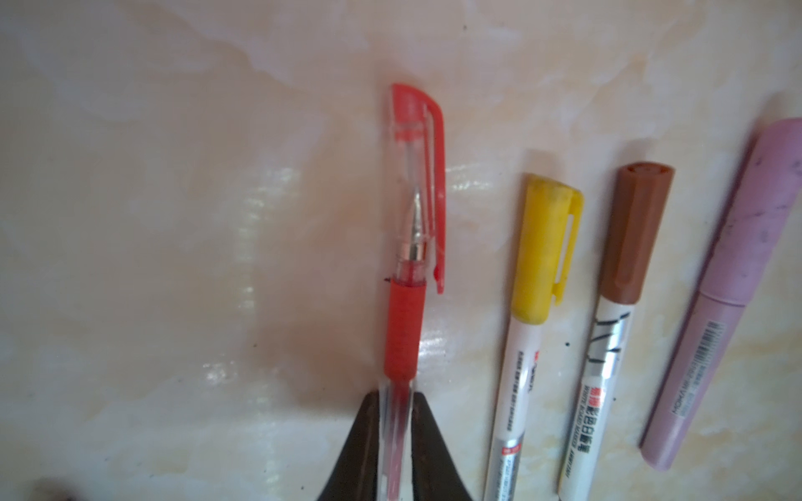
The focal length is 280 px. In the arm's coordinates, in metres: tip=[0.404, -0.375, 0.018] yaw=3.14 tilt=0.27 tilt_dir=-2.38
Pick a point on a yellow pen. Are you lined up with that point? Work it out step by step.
Yellow pen: pixel (522, 347)
Where the gripper would land: (392, 407)
Offset right in the picture ≈ 0.043 m
Offset up in the picture ≈ 0.019 m
Picture right, in the arm's axes = (cos(yaw), sin(yaw)) = (cos(3.14), sin(3.14)) = (-1.000, 0.002)
Picture up, in the arm's axes = (-sin(yaw), cos(yaw)) = (-0.002, -1.000)
Move = offset right · picture right + offset up · picture up = 0.043 · (-1.000, 0.002) + 0.019 · (-0.002, -1.000) = (-0.043, -0.019) m
Goal = tip + move = (0.404, -0.375) + (-0.043, -0.019) = (0.361, -0.394) m
Distance to move = √((-0.043)² + (-0.019)²) = 0.047 m
Lined up (within 0.02 m)? 0.047 ≥ 0.02, so no
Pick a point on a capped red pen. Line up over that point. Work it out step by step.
Capped red pen: pixel (405, 330)
Where the gripper would land: (392, 407)
Offset right in the picture ≈ 0.004 m
Offset up in the picture ≈ 0.028 m
Picture right, in the arm's axes = (cos(yaw), sin(yaw)) = (cos(3.14), sin(3.14)) = (-1.000, 0.002)
Picture up, in the arm's axes = (-sin(yaw), cos(yaw)) = (-0.002, -1.000)
Move = offset right · picture right + offset up · picture up = 0.004 · (-1.000, 0.002) + 0.028 · (-0.002, -1.000) = (-0.004, -0.028) m
Goal = tip + move = (0.404, -0.375) + (-0.004, -0.028) = (0.400, -0.403) m
Distance to move = √((-0.004)² + (-0.028)²) = 0.028 m
Lined up to begin with (within 0.02 m)? 0.028 ≥ 0.02, so no
